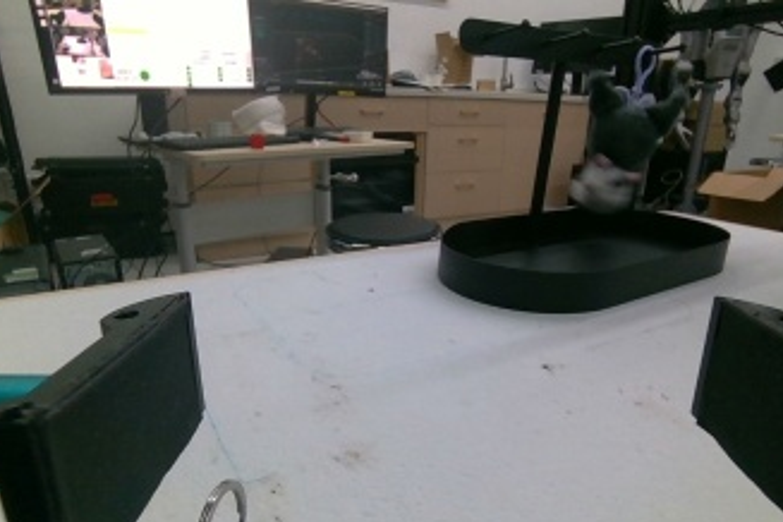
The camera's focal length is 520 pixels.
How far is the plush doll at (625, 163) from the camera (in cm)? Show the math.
Actual span ≈ 11.5 cm
Edges: (617, 212), (638, 92)
Span in pixels = sqrt((638 - 617)^2 + (212 - 92)^2) = 122 px
Distance = focal length * actual span / span in pixels = 520 * 11.5 / 122 = 49.0 cm
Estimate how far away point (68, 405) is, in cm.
5.6
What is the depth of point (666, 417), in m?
0.241
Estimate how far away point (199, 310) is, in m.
0.354
